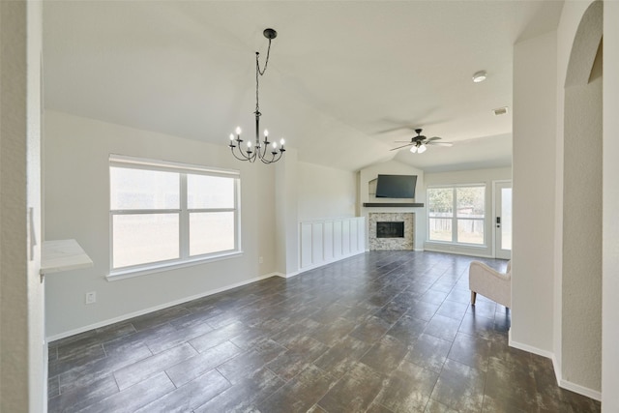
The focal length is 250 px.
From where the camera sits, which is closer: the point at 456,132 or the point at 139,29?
the point at 139,29

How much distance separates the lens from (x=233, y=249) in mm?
4324

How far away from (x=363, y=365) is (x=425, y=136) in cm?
408

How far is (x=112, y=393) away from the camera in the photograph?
1.89 metres

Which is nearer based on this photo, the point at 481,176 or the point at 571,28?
the point at 571,28

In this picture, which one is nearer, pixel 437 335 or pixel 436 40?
pixel 436 40

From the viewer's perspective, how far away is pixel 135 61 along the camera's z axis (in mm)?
2357

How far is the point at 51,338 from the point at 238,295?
202cm

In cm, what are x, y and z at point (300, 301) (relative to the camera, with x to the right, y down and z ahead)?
(-14, 139, 363)

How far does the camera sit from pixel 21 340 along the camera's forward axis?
0.51 metres

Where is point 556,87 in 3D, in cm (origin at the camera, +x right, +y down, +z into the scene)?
(216, -104, 216)

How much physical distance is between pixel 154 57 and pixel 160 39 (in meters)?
0.24

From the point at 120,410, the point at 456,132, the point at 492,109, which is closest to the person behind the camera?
the point at 120,410

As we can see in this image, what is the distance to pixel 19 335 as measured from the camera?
0.51 metres

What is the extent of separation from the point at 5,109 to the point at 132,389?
2300 mm

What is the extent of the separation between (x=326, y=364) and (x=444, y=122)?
4.18m

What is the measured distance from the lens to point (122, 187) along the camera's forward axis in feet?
10.2

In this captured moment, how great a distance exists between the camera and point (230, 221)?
4.30 meters

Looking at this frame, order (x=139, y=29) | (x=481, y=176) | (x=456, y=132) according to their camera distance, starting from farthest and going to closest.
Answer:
(x=481, y=176) > (x=456, y=132) > (x=139, y=29)

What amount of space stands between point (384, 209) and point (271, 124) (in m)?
4.90

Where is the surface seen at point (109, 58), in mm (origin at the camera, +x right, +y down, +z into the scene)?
(-1834, -1359, 2270)

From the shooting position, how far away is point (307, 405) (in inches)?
69.5

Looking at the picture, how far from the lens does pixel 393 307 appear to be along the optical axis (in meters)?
3.40
